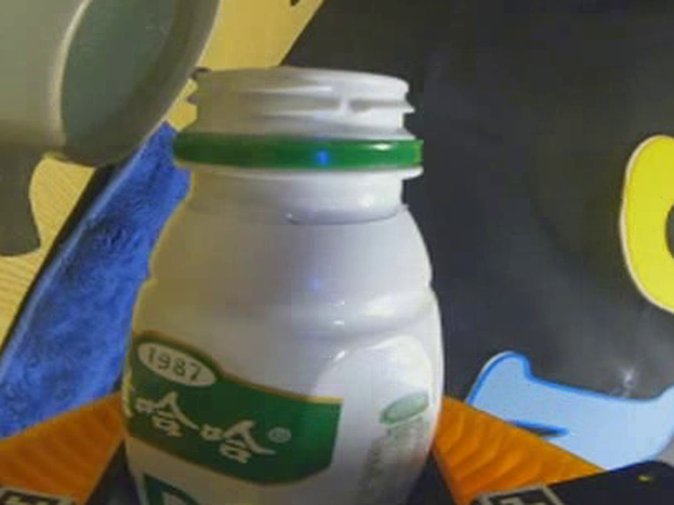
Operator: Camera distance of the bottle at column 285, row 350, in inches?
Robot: Measured from the camera, the bottle at column 285, row 350 is 2.9 in away.
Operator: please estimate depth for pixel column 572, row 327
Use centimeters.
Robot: The depth of pixel column 572, row 327 is 55.1 cm.
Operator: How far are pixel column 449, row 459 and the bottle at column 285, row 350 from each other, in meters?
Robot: Measured in 3D, the distance from pixel column 449, row 459 to the bottle at column 285, row 350 is 0.058 m.
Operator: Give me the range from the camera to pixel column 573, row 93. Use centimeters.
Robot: In camera coordinates, pixel column 573, row 93 has a depth of 61.1 cm.
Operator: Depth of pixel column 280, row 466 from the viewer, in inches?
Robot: Pixel column 280, row 466 has a depth from the camera of 3.1 in.
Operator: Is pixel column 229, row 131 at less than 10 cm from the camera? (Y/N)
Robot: Y
